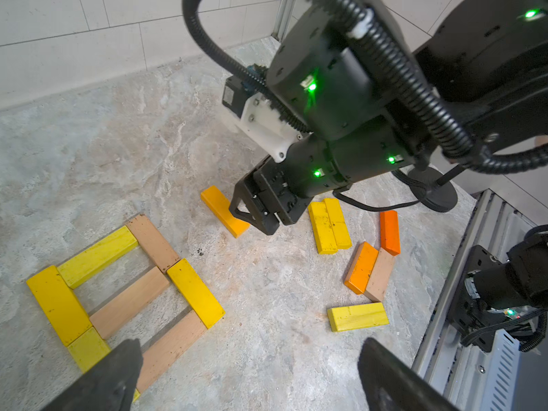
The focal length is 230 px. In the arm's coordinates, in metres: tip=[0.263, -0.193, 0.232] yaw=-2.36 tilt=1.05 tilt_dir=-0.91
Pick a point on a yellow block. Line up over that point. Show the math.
Yellow block: pixel (114, 246)
Going straight down, the gripper lands at: (210, 362)
Gap right in the picture ≈ -0.138 m
Gap up in the picture ≈ 0.122 m
Picture right, in the arm's axes = (cos(yaw), sin(yaw)) = (cos(-2.36), sin(-2.36)) = (-0.710, -0.704)
Picture up, in the arm's axes = (-sin(yaw), cos(yaw)) = (0.704, -0.710)
Move = gap right * picture right + gap up * picture up = -0.138 * (-0.710, -0.704) + 0.122 * (0.704, -0.710) = (0.184, 0.011) m
Target = tip + move = (0.263, -0.193) + (0.184, 0.011) = (0.447, -0.182) m
Length of the move = sqrt(0.184^2 + 0.011^2) = 0.184 m
Lined up before the move (within 0.02 m)? 0.184 >= 0.02, so no
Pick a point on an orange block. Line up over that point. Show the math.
Orange block: pixel (356, 281)
Going straight down, the gripper lands at: (210, 362)
Gap right in the picture ≈ 0.217 m
Gap up in the picture ≈ 0.103 m
Picture right, in the arm's axes = (cos(yaw), sin(yaw)) = (cos(-2.36), sin(-2.36)) = (-0.710, -0.704)
Picture up, in the arm's axes = (-sin(yaw), cos(yaw)) = (0.704, -0.710)
Move = gap right * picture right + gap up * picture up = 0.217 * (-0.710, -0.704) + 0.103 * (0.704, -0.710) = (-0.082, -0.226) m
Target = tip + move = (0.263, -0.193) + (-0.082, -0.226) = (0.181, -0.419) m
Length of the move = sqrt((-0.082)^2 + (-0.226)^2) = 0.240 m
Lined up before the move (within 0.02 m)? 0.240 >= 0.02, so no
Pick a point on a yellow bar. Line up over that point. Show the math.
Yellow bar: pixel (61, 307)
Going straight down, the gripper lands at: (210, 362)
Gap right in the picture ≈ -0.173 m
Gap up in the picture ≈ 0.049 m
Picture right, in the arm's axes = (cos(yaw), sin(yaw)) = (cos(-2.36), sin(-2.36)) = (-0.710, -0.704)
Picture up, in the arm's axes = (-sin(yaw), cos(yaw)) = (0.704, -0.710)
Move = gap right * picture right + gap up * picture up = -0.173 * (-0.710, -0.704) + 0.049 * (0.704, -0.710) = (0.157, 0.087) m
Target = tip + move = (0.263, -0.193) + (0.157, 0.087) = (0.420, -0.106) m
Length of the move = sqrt(0.157^2 + 0.087^2) = 0.179 m
Lined up before the move (within 0.02 m)? 0.179 >= 0.02, so no
